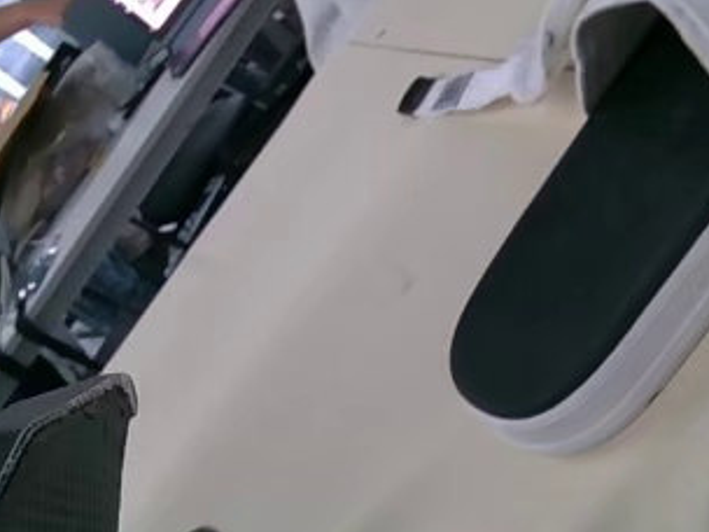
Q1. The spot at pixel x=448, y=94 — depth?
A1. I'd estimate 48.9 cm.

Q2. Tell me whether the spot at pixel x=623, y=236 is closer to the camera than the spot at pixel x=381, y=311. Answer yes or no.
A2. Yes

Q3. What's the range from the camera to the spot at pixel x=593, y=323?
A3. Somewhere near 26.4 cm.

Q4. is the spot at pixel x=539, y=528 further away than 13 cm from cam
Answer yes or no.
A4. Yes

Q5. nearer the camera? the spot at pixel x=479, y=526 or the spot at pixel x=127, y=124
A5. The spot at pixel x=479, y=526 is nearer the lens.

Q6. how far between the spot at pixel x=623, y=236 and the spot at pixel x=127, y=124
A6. Close to 134.0 cm.

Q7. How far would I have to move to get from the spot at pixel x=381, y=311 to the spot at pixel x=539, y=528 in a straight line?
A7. It's about 16.8 cm.

